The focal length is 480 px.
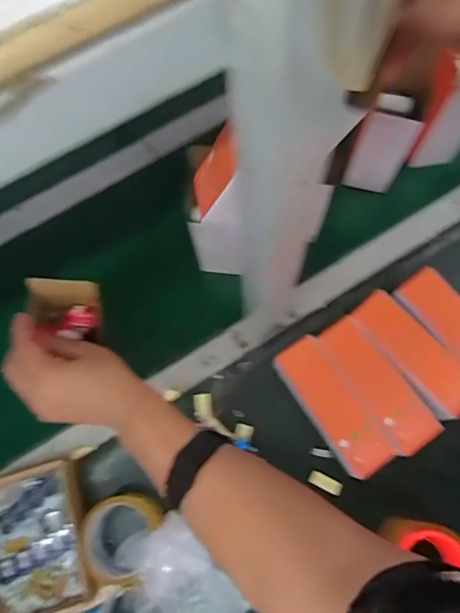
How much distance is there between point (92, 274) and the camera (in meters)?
0.78

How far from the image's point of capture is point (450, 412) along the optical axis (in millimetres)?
584

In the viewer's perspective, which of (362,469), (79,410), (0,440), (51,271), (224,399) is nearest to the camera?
(79,410)

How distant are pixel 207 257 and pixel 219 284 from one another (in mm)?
149

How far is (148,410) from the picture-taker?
0.44 m

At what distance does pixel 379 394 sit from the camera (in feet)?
1.94

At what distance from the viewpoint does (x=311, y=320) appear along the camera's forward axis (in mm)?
699

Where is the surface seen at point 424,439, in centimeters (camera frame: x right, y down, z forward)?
(23.4, 16.0, 57.4)

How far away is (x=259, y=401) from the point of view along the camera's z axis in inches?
26.12

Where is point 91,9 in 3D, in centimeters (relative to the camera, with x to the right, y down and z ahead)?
(-4.8, -10.2, 16.1)

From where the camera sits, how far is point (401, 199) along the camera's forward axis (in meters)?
0.76

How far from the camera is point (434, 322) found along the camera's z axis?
0.61 m

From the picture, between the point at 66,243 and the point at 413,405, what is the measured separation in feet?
1.83

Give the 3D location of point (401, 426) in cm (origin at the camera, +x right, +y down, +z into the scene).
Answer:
(20.9, 14.6, 58.0)

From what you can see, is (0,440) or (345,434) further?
(0,440)

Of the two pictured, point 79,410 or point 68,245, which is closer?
point 79,410

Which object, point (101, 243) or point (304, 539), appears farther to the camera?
point (101, 243)

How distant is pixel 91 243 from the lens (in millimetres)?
767

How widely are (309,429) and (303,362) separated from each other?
11.0 centimetres

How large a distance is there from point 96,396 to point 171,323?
37.4 centimetres

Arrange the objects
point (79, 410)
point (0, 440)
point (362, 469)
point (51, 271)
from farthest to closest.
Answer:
1. point (0, 440)
2. point (51, 271)
3. point (362, 469)
4. point (79, 410)

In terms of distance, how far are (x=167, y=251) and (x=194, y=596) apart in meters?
0.50

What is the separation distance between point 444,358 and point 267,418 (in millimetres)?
243
